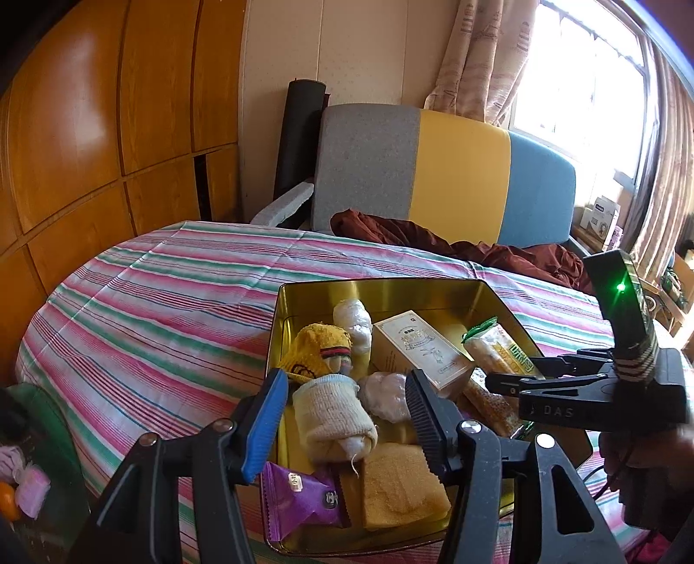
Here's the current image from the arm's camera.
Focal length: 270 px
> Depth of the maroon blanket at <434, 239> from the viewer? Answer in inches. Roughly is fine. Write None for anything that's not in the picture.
22
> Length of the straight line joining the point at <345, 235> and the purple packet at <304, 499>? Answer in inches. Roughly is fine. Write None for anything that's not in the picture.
20
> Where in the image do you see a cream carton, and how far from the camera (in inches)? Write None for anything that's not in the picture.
<417, 352>, 9 inches
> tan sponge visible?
yes
